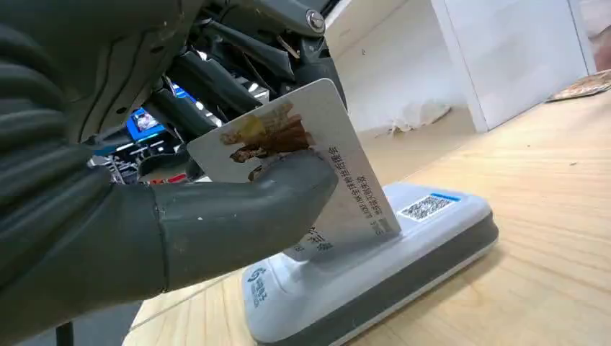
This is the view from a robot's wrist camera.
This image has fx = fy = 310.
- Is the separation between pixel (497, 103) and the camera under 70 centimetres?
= yes
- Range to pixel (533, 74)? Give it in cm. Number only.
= 34.9
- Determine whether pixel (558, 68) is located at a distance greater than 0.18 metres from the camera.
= yes
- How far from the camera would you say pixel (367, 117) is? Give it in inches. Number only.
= 33.8
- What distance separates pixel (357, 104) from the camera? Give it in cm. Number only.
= 86.5
